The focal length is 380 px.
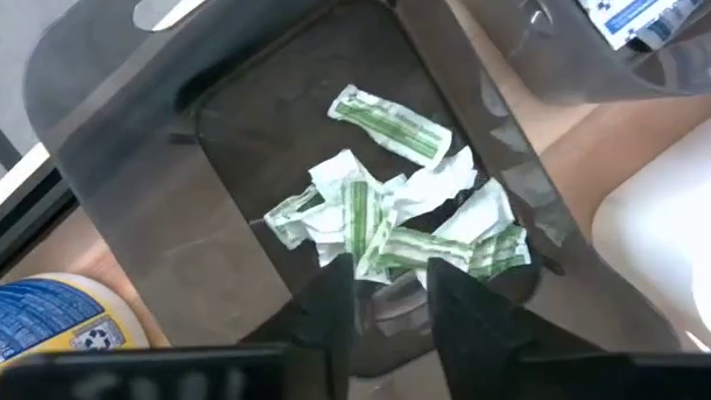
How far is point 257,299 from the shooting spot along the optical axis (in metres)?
0.209

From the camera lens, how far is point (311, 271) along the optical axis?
20.2 centimetres

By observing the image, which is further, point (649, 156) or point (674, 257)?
point (649, 156)

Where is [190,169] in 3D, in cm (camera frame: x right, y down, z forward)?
(-8.9, -1.6, 20.4)

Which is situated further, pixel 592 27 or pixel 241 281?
pixel 241 281

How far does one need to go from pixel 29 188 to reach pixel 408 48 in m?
0.220

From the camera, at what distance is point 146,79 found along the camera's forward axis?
0.508 ft

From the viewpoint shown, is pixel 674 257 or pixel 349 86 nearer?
pixel 674 257

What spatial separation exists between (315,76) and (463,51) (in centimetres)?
7.4

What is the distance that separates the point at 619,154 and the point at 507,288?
8.4cm

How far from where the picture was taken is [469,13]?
0.181m

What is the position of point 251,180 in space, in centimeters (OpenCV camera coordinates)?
(-5.6, -1.1, 20.3)

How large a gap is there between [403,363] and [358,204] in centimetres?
9.3

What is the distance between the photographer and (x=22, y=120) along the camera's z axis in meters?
0.224

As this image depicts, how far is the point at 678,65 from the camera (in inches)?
6.57

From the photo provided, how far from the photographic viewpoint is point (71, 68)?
13.4cm

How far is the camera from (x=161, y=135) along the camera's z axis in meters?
0.185

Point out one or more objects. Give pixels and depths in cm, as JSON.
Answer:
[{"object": "green-printed packets", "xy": [391, 220], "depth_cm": 17.6}]
